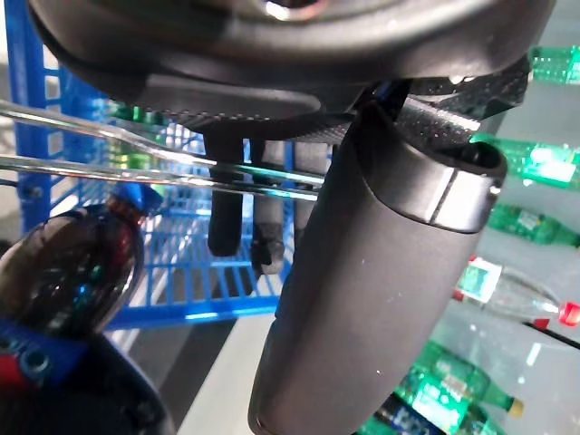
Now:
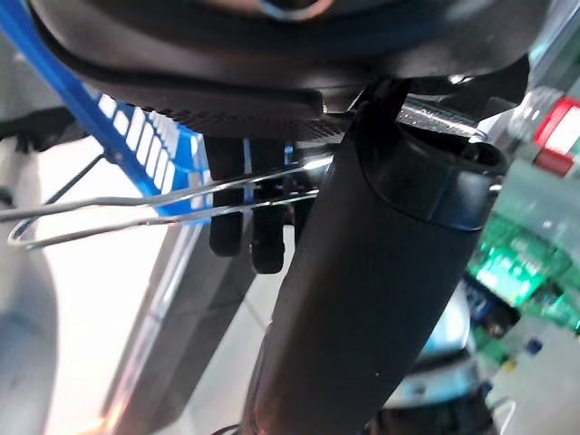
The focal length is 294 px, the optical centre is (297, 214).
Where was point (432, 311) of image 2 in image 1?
on the gripper
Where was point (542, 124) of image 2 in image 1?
hidden
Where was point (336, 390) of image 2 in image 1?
moved
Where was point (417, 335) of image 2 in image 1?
on the gripper
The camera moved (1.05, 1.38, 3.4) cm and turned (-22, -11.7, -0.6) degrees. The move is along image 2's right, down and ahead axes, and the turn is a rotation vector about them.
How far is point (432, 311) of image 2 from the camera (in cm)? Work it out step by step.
In image 1: it moves with the camera, so can't triangulate
Depth by eye ≈ 9.7 cm
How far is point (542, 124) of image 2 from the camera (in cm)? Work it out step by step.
In image 1: hidden, so can't triangulate
Depth by eye ≈ 38.1 cm
